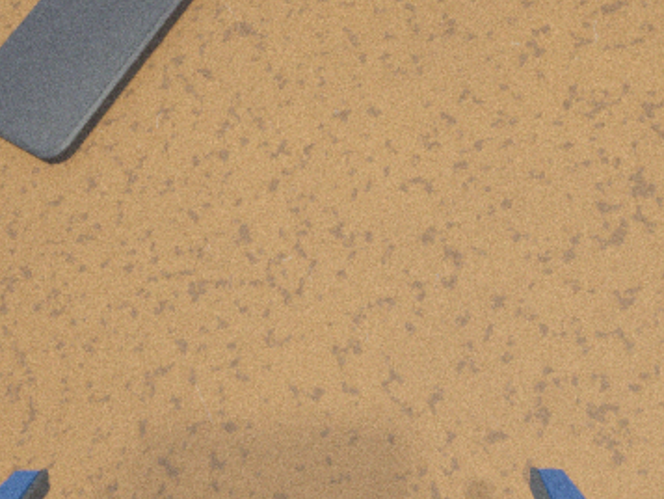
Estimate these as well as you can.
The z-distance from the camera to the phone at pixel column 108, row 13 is 33.5 centimeters.
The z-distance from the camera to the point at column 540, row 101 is 26.3 centimeters.
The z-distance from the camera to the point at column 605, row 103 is 25.5 centimeters.
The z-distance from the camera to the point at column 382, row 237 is 25.9 centimeters.
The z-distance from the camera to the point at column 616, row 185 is 24.2 centimeters.
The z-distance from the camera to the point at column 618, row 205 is 23.9 centimeters.
